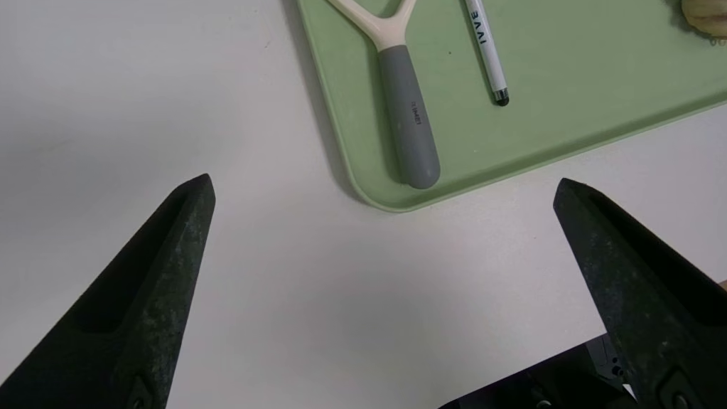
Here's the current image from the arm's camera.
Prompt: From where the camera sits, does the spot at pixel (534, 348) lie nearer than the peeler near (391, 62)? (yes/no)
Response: no

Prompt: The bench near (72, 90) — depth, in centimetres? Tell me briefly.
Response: I'd say 24.1 cm.

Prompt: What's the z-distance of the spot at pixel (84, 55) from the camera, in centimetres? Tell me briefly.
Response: Around 24.1 cm.

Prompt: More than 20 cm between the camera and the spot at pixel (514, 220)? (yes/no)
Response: yes

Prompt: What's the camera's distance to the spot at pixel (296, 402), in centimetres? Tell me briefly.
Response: Estimated at 28.8 cm.

